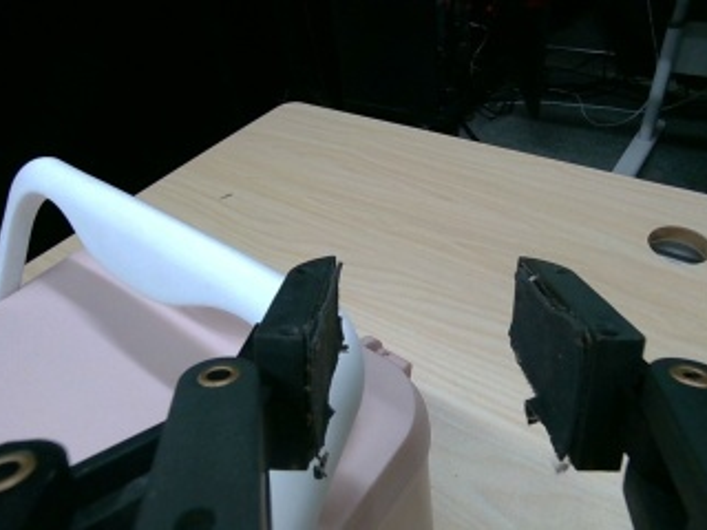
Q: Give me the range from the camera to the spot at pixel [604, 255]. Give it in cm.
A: 39.8 cm, roughly.
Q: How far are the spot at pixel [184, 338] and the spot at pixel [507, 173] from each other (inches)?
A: 15.9 in
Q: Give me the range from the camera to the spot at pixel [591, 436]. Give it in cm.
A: 7.2 cm.
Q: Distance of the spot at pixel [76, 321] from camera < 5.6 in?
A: No.
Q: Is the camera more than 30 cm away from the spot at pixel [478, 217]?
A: Yes.
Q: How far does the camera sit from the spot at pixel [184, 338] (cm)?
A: It's 20.5 cm away.
